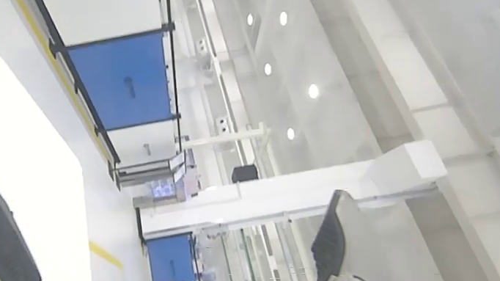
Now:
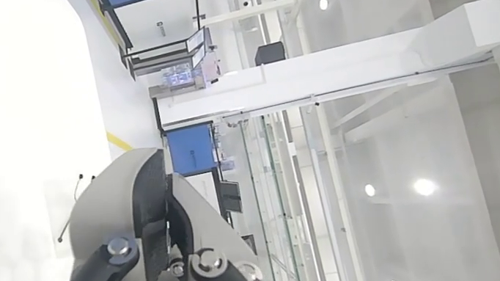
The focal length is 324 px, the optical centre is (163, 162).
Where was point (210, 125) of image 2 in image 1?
[189, 235]
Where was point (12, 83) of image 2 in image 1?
[27, 216]
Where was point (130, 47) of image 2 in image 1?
[118, 162]
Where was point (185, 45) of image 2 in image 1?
[167, 164]
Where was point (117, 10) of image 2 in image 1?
[109, 133]
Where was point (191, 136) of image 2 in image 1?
[171, 246]
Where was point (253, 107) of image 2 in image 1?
[230, 220]
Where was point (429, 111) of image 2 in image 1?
[394, 233]
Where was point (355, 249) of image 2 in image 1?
out of view
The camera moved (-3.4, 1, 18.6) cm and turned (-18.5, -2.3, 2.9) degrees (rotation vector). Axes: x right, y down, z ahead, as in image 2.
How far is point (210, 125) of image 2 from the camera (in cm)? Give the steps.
Match in image 1: (189, 235)
Lens distortion: small
Corrected for the turn = (189, 235) rotated by (18.5, 2.3, -2.9) degrees = (203, 127)
Disparity in x = 203 - 210 = -7 px, too small to triangulate
Estimated depth ~ 371.9 cm
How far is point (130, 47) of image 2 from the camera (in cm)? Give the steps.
Match in image 1: (118, 162)
Lens distortion: small
Corrected for the turn = (118, 162) rotated by (18.5, 2.3, -2.9) degrees = (127, 56)
Disparity in y = 56 - 47 = 9 px, too small to triangulate
Estimated depth ~ 284.3 cm
